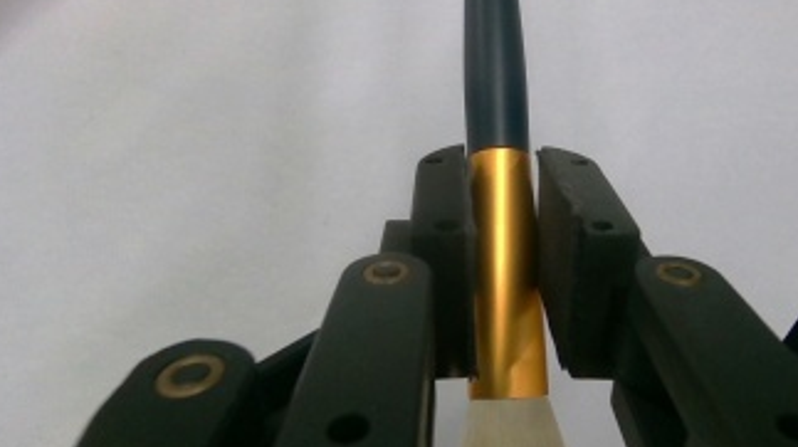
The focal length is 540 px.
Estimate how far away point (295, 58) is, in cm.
18.8
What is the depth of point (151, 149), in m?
0.178
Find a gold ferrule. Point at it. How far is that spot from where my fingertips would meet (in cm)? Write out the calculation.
Where the fingertips would meet: pixel (495, 221), depth ≈ 10.8 cm
Gold ferrule: pixel (510, 324), depth ≈ 9.8 cm
Forward = object depth − fingertip depth = 9.8 − 10.8 = -1.0 cm
Right of the fingertips ≈ 0.2 cm
Down from the fingertips ≈ 1.9 cm
Distance = √(forward² + right² + down²) = √((-1.0)² + 0.2² + 1.9²) = 2.2 cm
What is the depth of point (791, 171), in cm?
20.1
